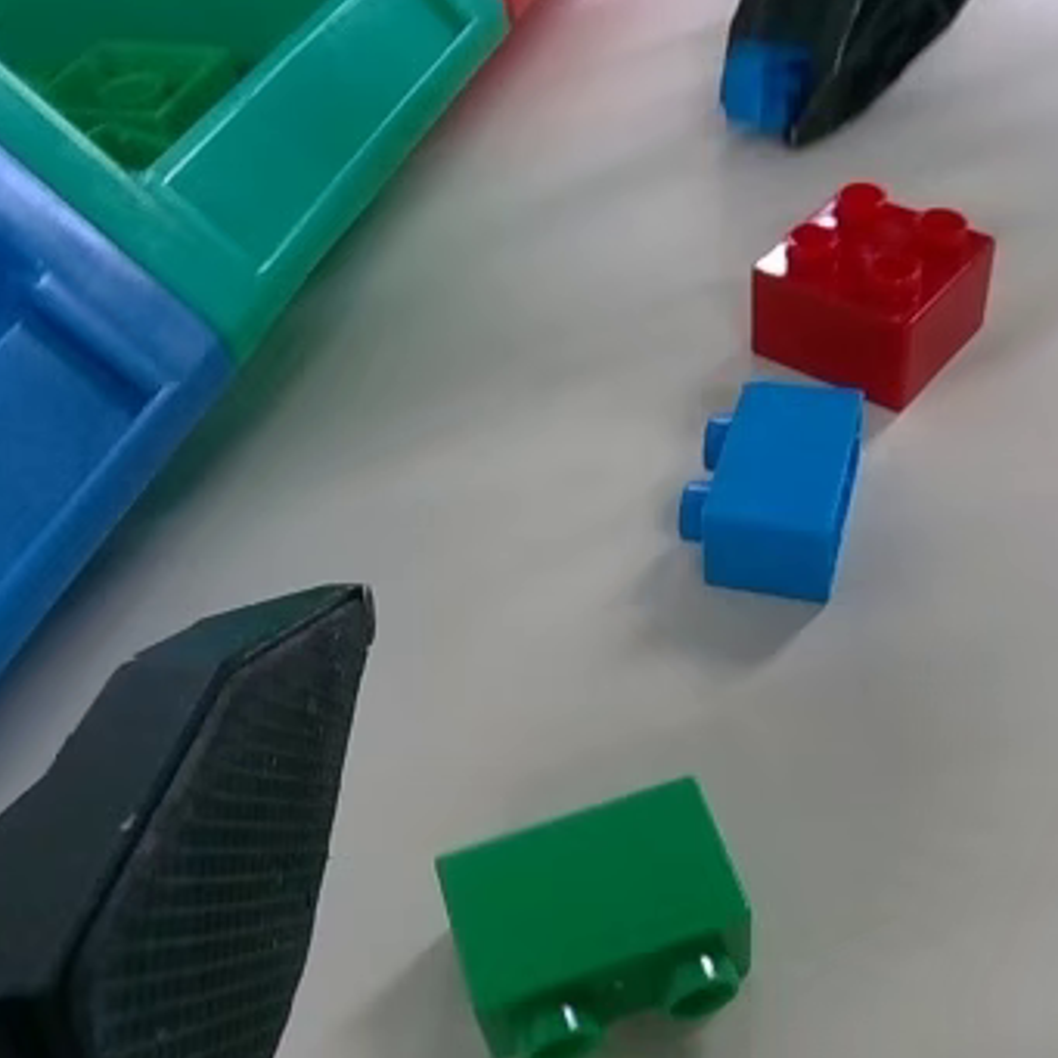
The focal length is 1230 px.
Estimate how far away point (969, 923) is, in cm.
14.7
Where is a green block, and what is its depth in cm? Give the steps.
Location: (600, 913)
Edges: (465, 973), (736, 883)
Apparent span = sqrt((736 - 465)^2 + (973 - 883)^2) = 286 px
Actual span ≈ 3.1 cm
Depth = focal length * actual span / apparent span = 1230 * 3.1 / 286 = 13.3 cm
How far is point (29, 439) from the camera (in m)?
0.161
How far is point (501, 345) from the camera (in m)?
0.232
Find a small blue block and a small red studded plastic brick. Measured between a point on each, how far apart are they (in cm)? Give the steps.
Small blue block: at (767, 522), depth ≈ 17.9 cm
Small red studded plastic brick: at (870, 299), depth ≈ 20.8 cm
Offset in the image plane ≈ 4.3 cm
Depth offset = 20.8 - 17.9 = 2.9 cm
Total distance = sqrt(offset in the image plane^2 + depth offset^2) = sqrt(4.3^2 + 2.9^2) = 5.2 cm
